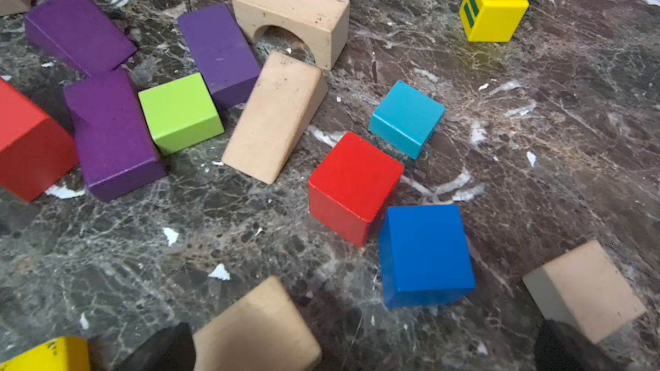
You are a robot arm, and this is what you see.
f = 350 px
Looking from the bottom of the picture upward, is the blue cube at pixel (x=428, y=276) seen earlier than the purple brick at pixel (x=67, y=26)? Yes.
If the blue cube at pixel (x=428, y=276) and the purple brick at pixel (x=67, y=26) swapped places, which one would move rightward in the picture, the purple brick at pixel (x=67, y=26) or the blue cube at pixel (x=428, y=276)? The purple brick.
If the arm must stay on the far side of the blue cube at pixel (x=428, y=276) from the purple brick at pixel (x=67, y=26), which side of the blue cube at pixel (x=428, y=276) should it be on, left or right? Right.
